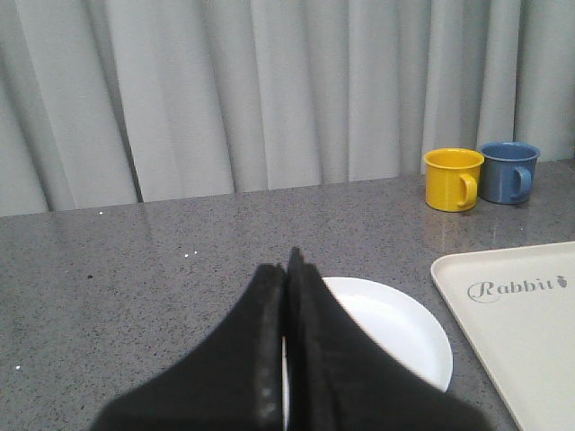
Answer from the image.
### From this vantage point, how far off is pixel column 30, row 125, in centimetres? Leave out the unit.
69.5

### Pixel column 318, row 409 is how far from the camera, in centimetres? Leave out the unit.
6.5

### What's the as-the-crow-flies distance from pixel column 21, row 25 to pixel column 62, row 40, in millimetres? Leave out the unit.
66

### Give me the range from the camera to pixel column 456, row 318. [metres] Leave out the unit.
0.406

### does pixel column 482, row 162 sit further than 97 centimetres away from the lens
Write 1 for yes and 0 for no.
0

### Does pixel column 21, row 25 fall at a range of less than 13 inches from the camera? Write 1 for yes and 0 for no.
0

